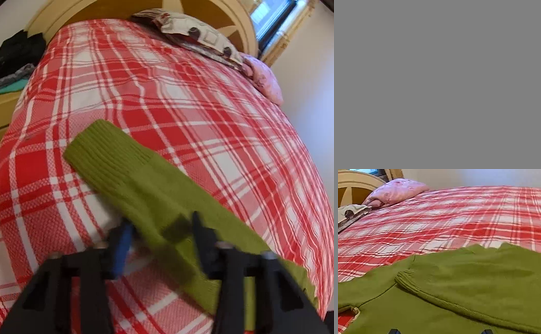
How much extra distance from the camera does the pink pillow seen at (395, 191) have compared with the point at (378, 304) (m)?
1.069
Find which of the red plaid bed seen at (518, 218) and the point at (408, 292) lies farther from the camera.
red plaid bed seen at (518, 218)
Would you say the point at (494, 274) is behind the point at (361, 233), depth-wise, from the camera's view? (Y/N)
N
the point at (539, 184) or the point at (385, 197) nearer to camera
point at (385, 197)
I want to know how far the point at (425, 182) is from the camera. In m, please.
2.361
